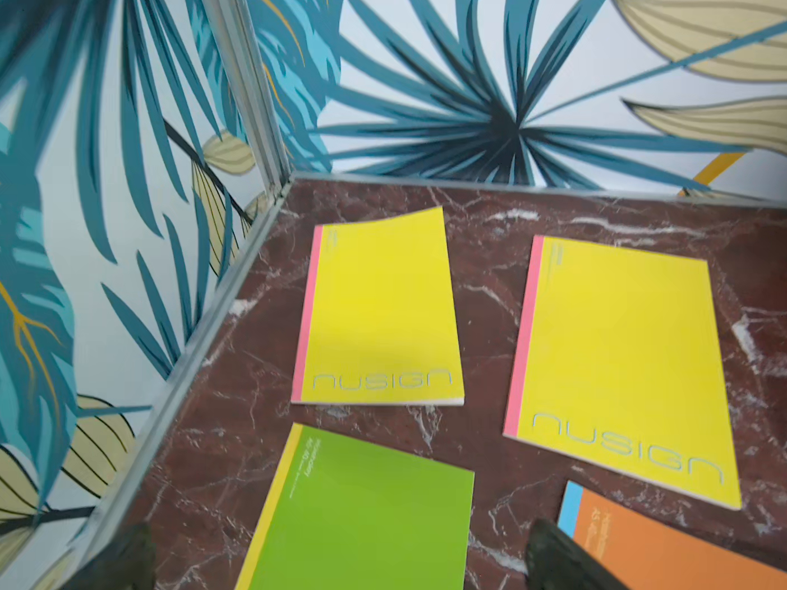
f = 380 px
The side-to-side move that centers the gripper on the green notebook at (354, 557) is 0.012 meters right.
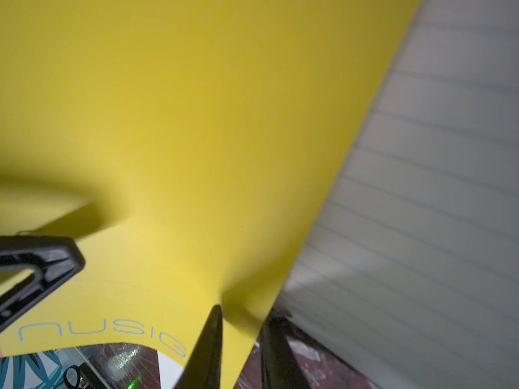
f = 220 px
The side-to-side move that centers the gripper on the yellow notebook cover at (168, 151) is 0.022 meters left.
